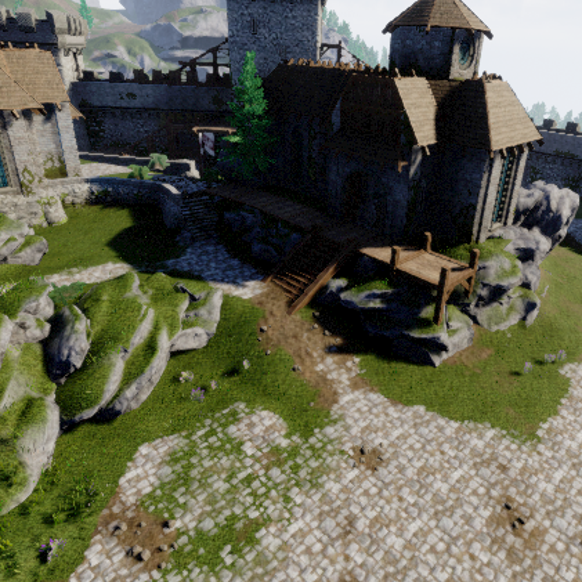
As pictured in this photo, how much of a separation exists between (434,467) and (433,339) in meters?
6.55

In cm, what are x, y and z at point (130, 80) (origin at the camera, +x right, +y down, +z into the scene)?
(-1840, -2455, 5190)

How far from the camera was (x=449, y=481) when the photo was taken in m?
16.4

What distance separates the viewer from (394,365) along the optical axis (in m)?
22.0

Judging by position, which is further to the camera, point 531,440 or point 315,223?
point 315,223

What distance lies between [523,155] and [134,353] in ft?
79.3

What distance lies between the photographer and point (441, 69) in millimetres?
23679

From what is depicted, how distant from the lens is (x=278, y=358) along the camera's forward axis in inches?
860

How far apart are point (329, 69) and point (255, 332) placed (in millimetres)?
20109

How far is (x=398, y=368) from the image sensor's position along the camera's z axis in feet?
71.7

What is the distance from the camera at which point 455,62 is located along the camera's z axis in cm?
2370

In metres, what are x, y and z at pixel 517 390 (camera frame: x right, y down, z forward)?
(10.77, 4.69, 20.33)

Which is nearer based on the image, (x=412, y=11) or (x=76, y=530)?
(x=76, y=530)

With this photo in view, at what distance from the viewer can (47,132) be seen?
3332cm

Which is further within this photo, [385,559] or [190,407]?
[190,407]

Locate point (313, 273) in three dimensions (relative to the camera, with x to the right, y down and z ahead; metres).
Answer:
(1.32, -1.07, 24.73)

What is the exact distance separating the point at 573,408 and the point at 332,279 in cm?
1295

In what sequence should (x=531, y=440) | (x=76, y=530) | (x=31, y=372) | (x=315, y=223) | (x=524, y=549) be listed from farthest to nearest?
(x=315, y=223) > (x=31, y=372) > (x=531, y=440) > (x=76, y=530) > (x=524, y=549)

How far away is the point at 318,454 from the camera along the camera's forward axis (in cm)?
1777

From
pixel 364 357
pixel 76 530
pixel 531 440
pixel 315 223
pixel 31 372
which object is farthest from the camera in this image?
pixel 315 223

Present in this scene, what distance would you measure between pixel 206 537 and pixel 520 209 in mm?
25850

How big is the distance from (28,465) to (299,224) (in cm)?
1745

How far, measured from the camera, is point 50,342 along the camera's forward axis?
66.8ft
